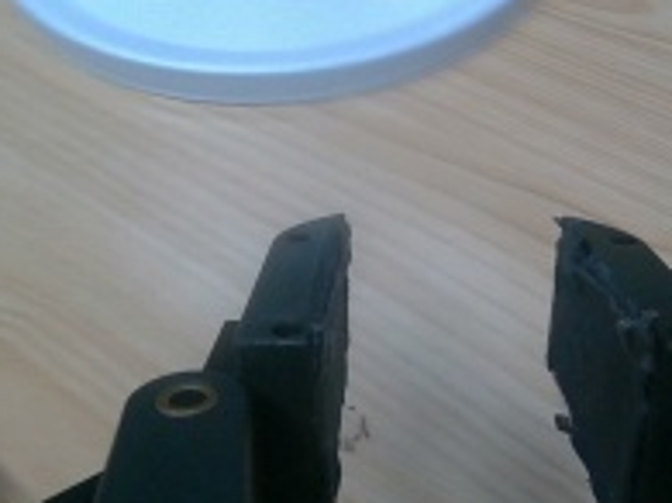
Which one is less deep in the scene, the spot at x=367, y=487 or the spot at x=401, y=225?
the spot at x=367, y=487
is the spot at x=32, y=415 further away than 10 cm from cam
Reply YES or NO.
YES
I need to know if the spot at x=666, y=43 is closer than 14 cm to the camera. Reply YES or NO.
NO
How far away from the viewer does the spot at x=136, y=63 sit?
23.2 cm
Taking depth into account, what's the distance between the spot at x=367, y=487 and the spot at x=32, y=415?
7.8 cm
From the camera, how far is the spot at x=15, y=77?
24.5 cm
